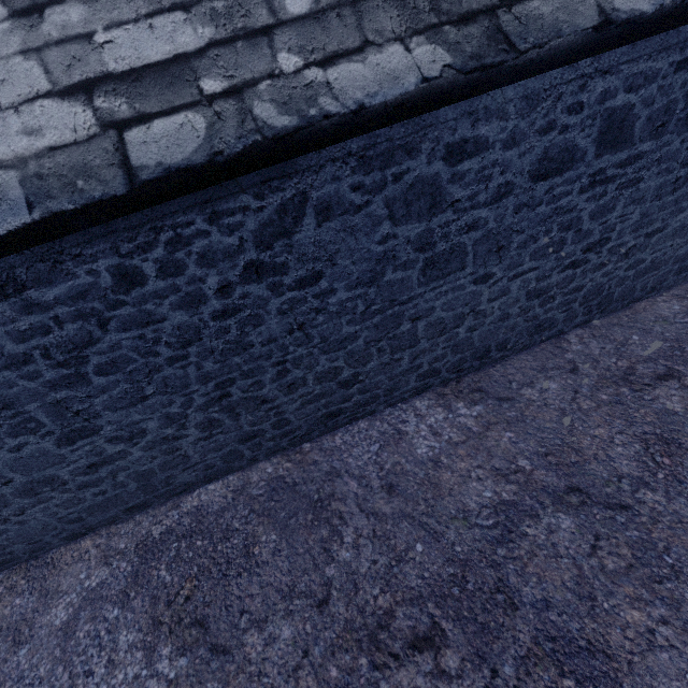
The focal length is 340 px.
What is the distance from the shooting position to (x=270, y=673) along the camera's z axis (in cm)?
244

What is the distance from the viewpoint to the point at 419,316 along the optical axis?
3.28m

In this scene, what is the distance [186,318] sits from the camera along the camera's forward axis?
2578 millimetres

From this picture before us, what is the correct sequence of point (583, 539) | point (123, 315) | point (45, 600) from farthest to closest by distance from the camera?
point (45, 600)
point (583, 539)
point (123, 315)

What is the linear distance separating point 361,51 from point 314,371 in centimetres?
237

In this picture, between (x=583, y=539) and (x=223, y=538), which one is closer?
(x=583, y=539)

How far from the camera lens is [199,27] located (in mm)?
2021

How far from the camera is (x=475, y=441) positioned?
3.38 meters

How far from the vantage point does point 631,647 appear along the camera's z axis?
2131mm

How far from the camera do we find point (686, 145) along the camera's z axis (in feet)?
10.1

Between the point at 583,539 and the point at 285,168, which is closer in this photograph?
the point at 285,168

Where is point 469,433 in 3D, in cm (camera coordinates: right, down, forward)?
(126, 90, 345)

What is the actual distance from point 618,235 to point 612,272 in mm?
455

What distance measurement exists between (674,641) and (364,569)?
6.48 feet

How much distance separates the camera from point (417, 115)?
6.96 ft

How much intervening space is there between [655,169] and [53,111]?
4.61 metres

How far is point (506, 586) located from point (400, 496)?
1003 mm

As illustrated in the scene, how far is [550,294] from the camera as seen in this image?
3.66 meters

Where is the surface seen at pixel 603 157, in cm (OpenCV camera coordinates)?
(218, -157, 289)

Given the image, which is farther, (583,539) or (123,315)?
(583,539)

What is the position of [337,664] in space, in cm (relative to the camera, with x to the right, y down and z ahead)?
(-5, 223, 239)

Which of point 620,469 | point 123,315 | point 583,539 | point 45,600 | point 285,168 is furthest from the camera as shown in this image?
point 45,600

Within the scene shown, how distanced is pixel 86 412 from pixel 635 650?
13.6ft
